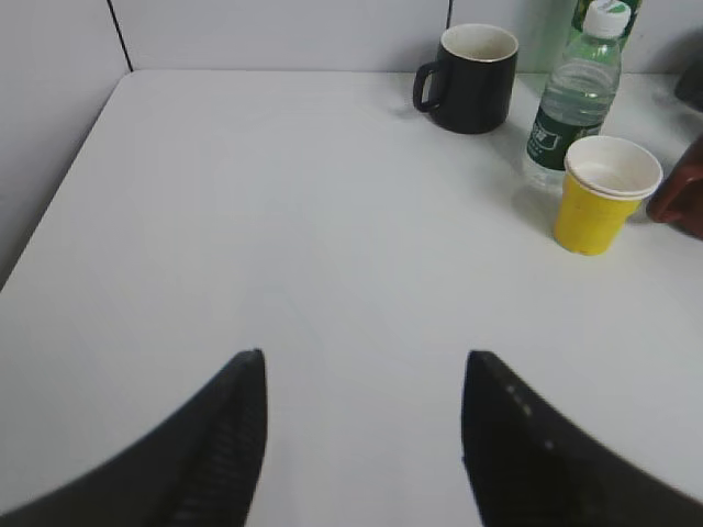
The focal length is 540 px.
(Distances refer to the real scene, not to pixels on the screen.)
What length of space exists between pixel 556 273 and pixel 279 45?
0.42m

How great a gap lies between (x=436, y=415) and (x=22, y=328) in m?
0.31

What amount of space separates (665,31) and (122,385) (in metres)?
0.70

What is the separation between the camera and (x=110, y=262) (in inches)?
17.74

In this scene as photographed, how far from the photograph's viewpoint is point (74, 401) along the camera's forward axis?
36.5 centimetres

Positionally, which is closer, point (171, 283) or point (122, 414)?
point (122, 414)

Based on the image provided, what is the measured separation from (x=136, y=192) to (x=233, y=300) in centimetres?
16.9

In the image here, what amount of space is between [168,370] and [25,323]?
122mm

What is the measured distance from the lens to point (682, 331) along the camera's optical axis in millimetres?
414

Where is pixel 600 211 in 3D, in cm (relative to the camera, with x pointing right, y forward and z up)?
(19.6, 42.9, 2.7)

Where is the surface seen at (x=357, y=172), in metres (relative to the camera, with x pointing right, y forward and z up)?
(0.006, 0.539, 0.072)

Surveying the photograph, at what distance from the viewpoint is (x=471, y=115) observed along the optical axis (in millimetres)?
574

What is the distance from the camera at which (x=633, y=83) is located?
0.67 meters

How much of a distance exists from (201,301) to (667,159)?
19.12 inches

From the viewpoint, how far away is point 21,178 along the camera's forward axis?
0.57 meters

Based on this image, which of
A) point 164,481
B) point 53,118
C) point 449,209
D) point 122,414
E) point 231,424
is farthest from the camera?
point 53,118

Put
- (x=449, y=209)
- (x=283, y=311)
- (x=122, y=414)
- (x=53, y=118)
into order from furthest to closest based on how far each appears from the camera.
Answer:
(x=53, y=118) → (x=449, y=209) → (x=283, y=311) → (x=122, y=414)

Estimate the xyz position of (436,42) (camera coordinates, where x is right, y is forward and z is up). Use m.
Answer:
(0.102, 0.653, 0.244)

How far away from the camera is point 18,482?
12.91 inches

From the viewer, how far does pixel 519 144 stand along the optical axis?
578mm

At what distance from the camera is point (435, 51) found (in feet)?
2.17

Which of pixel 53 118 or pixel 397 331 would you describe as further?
pixel 53 118
